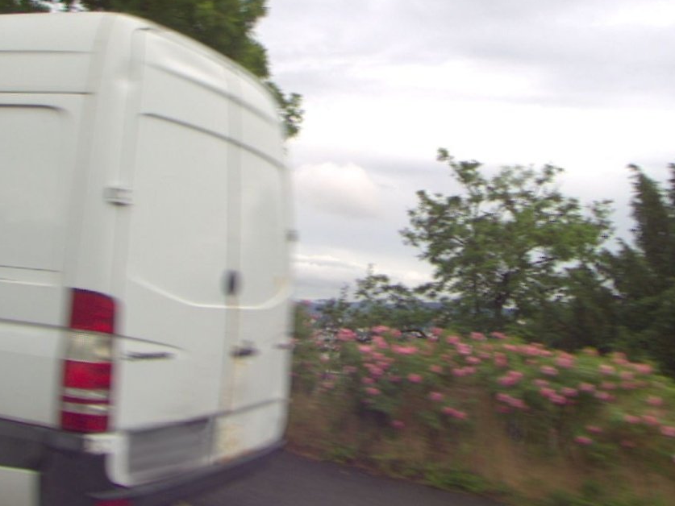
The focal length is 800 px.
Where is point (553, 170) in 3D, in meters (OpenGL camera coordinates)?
(6.56, 2.38, -24.55)

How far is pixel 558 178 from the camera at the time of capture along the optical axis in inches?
968

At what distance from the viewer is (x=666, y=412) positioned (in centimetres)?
622

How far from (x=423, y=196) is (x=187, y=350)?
2316 cm

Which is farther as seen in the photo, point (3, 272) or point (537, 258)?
point (537, 258)

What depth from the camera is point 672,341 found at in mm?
12008

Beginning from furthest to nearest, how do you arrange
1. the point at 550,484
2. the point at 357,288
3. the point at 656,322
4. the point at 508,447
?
1. the point at 357,288
2. the point at 656,322
3. the point at 508,447
4. the point at 550,484

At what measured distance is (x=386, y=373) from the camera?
23.2 feet

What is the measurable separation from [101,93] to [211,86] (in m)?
0.66

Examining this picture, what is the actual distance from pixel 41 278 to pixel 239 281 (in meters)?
1.10

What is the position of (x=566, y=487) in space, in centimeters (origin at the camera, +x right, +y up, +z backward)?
(177, -175, -605)

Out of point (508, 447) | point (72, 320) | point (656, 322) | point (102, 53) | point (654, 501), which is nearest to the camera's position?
point (72, 320)

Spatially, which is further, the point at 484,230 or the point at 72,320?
the point at 484,230

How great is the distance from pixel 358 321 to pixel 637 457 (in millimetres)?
20011

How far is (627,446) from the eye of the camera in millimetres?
5983

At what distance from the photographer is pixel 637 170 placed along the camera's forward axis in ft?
46.9

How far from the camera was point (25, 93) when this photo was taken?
11.7 ft

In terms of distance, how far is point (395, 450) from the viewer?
666cm

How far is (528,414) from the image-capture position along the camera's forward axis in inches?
277

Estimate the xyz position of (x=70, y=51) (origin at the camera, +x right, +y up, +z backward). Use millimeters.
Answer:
(-1175, 851, -3552)

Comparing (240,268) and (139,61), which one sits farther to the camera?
(240,268)

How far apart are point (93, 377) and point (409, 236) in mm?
24982

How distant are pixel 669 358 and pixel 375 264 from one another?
1453 centimetres
